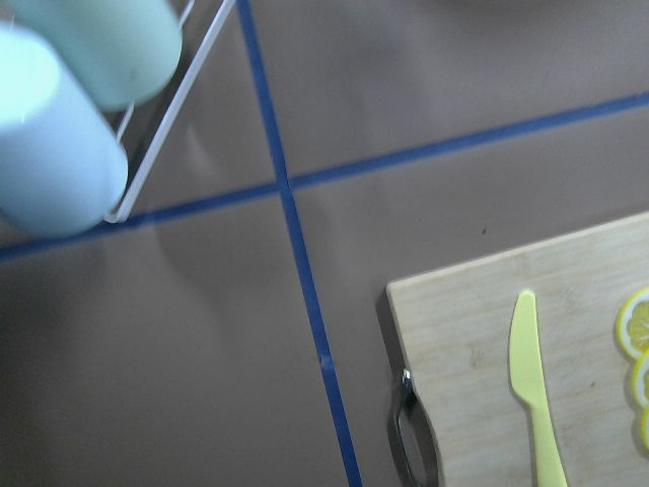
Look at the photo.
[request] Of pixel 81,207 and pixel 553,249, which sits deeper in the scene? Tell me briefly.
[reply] Of pixel 81,207 and pixel 553,249, the one farther from the camera is pixel 553,249.
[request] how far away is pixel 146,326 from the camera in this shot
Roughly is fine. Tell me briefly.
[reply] In camera coordinates, pixel 146,326 has a depth of 35 cm.
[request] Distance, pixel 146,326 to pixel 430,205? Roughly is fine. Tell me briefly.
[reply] As the crow flies, pixel 146,326 to pixel 430,205 is 23 cm.
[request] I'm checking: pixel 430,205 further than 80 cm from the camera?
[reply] No.
